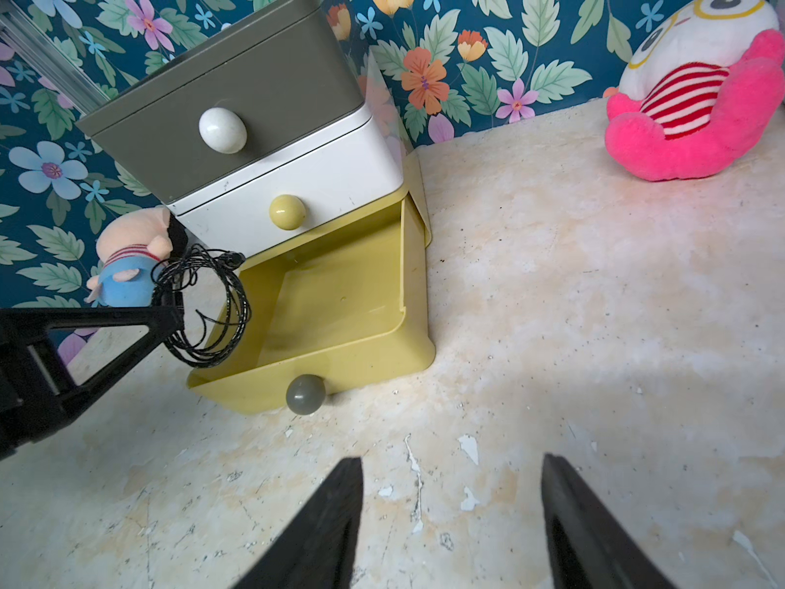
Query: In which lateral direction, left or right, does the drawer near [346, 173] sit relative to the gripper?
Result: Left.
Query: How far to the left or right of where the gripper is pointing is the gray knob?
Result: Left: 10.5 centimetres.
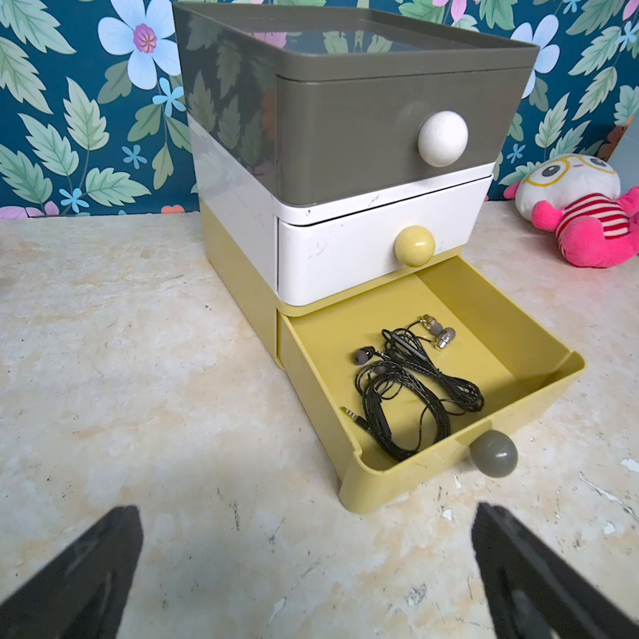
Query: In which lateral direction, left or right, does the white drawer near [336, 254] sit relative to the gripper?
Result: Right.
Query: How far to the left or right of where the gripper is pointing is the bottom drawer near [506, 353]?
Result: Right: 17.5 centimetres.
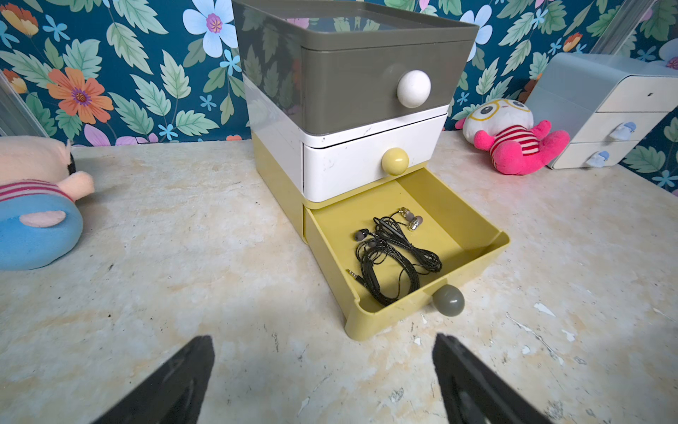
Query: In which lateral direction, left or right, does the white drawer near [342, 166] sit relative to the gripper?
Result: Right.
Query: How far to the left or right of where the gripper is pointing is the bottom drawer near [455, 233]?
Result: Right: 17.5 centimetres.
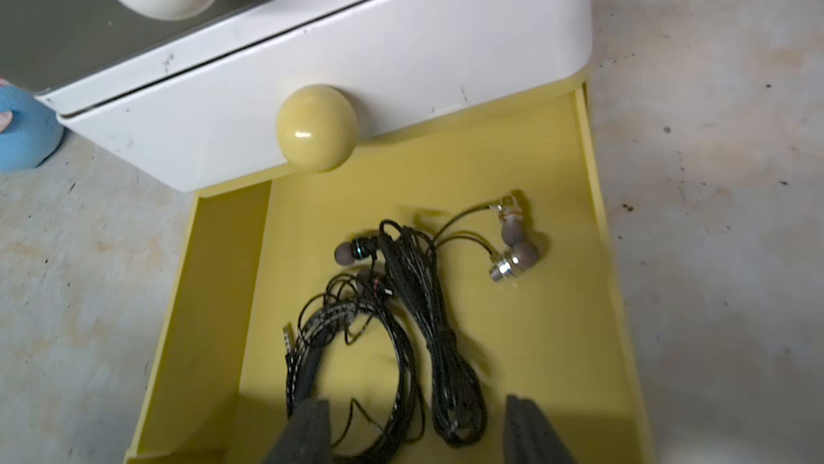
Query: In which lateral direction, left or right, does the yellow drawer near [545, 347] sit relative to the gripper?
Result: Right.
